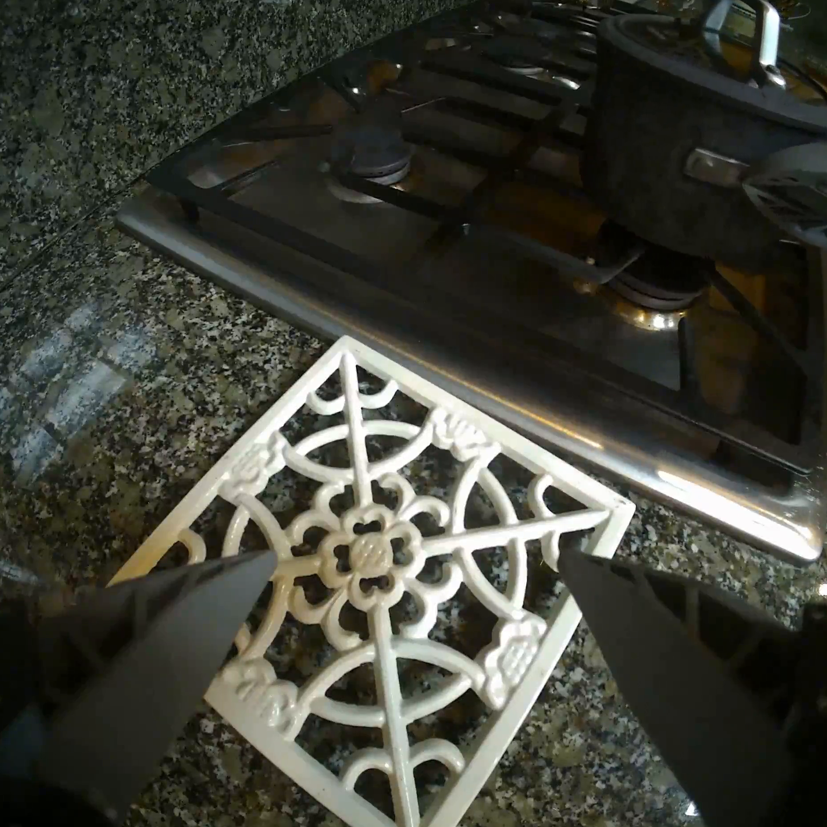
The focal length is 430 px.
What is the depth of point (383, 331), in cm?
25.2
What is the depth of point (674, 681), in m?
0.069
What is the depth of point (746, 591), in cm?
19.1
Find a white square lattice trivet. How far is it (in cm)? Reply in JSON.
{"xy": [268, 710], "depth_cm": 15.5}
